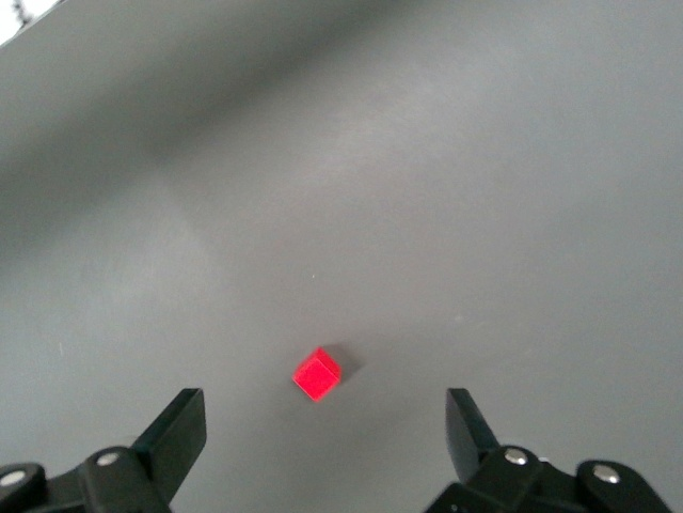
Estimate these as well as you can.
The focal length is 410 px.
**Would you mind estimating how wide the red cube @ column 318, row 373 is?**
4.5cm

